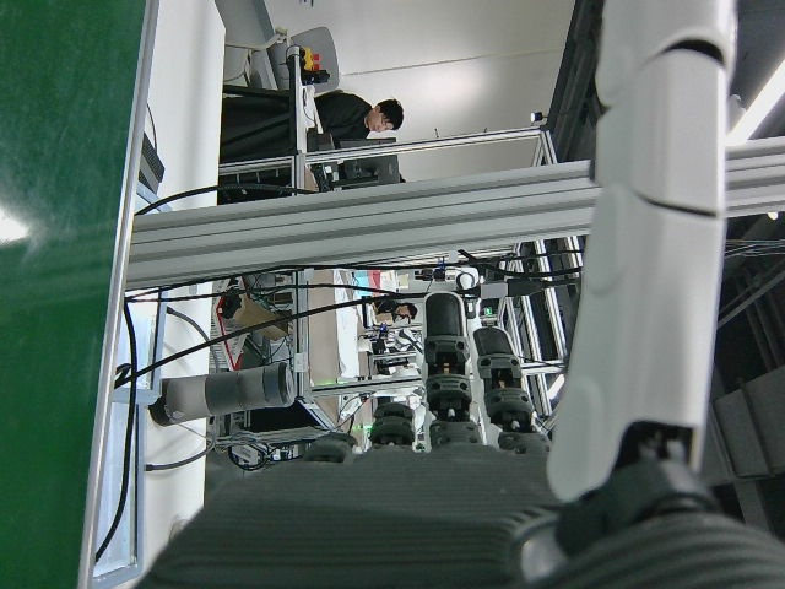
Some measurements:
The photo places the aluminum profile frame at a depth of 501 mm.
